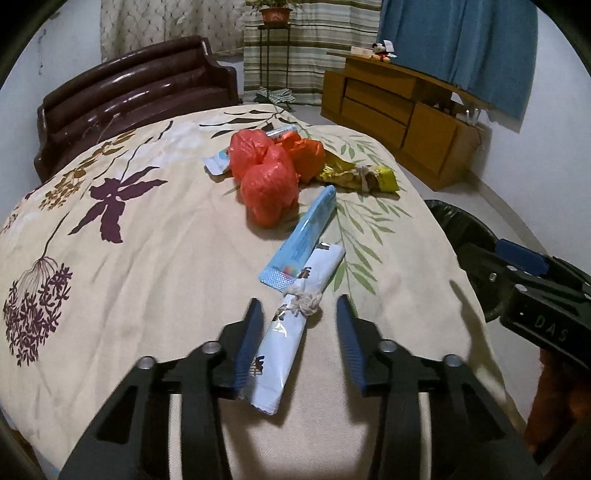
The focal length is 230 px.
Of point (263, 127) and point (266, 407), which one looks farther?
point (263, 127)

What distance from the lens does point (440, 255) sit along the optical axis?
0.156 meters

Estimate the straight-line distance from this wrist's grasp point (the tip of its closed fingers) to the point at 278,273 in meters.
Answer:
0.024

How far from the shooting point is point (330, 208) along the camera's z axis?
6.56 inches

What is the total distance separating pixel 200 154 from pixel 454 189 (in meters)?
1.673

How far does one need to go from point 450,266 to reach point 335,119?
2.034 m

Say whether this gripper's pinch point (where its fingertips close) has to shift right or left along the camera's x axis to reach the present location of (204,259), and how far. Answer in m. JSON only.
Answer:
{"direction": "left", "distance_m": 0.064}

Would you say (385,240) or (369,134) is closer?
(385,240)

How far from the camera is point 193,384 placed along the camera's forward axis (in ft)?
0.184

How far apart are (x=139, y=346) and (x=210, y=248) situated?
0.083m

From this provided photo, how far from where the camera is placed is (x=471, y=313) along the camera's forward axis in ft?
0.407

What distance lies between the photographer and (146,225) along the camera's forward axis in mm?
160

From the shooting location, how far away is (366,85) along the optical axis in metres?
1.301

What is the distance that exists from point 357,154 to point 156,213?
218 millimetres

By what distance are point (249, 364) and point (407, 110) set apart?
5.160ft

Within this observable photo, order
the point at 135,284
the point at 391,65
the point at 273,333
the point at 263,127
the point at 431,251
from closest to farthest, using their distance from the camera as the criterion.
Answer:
the point at 273,333
the point at 135,284
the point at 431,251
the point at 263,127
the point at 391,65

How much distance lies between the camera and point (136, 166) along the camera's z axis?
0.725ft

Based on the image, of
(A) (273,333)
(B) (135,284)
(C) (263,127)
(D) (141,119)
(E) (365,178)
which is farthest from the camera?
(D) (141,119)

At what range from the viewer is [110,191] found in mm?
190

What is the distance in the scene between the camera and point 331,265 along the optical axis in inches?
5.52

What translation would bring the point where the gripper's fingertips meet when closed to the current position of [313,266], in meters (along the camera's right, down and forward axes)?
(0.009, -0.024, 0.004)

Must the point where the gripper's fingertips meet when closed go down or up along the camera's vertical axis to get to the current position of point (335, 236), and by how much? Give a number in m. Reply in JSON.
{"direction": "up", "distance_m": 0.043}

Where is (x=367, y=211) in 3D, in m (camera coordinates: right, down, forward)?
(0.056, -0.031, 0.179)

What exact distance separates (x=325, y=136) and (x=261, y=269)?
0.215 m

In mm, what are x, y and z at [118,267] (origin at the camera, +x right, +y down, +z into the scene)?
(-139, 14, 132)

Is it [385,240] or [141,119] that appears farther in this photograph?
[141,119]

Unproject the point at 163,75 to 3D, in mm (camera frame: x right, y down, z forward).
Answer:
(-1320, -1691, 1420)
